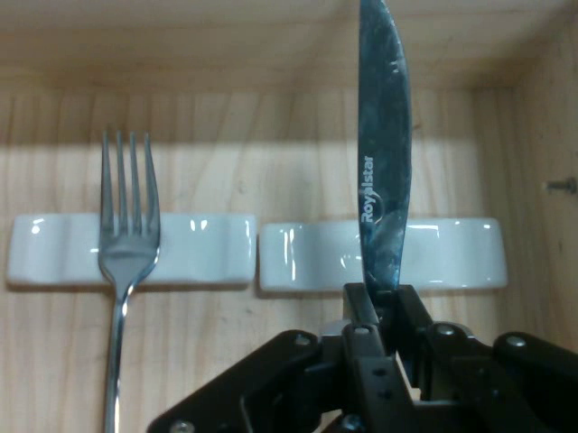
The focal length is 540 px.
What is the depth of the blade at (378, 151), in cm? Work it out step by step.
True size ≈ 1.6 cm
Endpoints: (359, 151), (410, 151)
Size in the image = 410 - 359 = 51 px
Distance from the camera = focal length · true size / size in the image = 540 · 1.6 / 51 = 16.9 cm
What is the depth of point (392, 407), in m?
0.099
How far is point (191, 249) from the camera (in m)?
0.259
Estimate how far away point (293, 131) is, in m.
0.287
